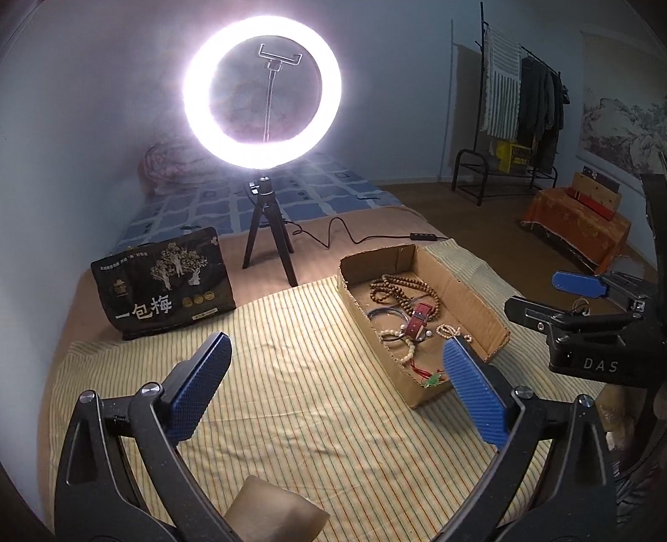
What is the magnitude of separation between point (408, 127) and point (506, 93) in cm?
92.2

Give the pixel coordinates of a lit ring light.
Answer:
(261, 88)

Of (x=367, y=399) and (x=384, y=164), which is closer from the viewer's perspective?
(x=367, y=399)

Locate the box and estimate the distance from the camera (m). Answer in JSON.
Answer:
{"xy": [376, 266], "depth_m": 0.473}

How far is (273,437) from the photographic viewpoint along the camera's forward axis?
25.4 cm

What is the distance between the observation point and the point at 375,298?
43.1 centimetres

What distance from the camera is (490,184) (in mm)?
2083

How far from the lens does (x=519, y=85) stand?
130.2 centimetres

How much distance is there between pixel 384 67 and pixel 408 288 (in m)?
1.77

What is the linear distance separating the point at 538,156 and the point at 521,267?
157.0 centimetres

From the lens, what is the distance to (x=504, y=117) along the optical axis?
1460 millimetres

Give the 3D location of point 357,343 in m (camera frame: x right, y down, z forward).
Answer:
(0.035, 0.107, 0.372)

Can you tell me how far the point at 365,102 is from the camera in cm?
154.8

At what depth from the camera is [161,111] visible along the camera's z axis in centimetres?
98.4

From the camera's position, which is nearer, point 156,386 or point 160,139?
point 156,386

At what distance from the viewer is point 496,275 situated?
50.8 cm

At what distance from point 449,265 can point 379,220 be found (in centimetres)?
25.6

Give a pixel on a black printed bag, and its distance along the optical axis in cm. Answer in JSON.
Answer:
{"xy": [164, 283], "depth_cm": 35.1}

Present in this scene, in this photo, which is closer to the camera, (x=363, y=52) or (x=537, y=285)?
(x=537, y=285)

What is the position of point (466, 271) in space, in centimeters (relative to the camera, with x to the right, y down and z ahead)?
(28.2, 0.2, 50.2)
